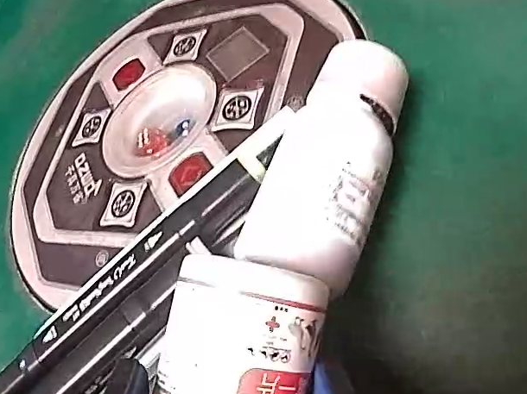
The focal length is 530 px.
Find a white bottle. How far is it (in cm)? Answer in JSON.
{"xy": [310, 215], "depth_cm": 14.5}
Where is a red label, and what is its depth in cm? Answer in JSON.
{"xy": [272, 386], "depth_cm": 10.5}
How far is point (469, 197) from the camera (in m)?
0.151
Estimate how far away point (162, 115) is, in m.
0.237
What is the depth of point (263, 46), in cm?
22.6
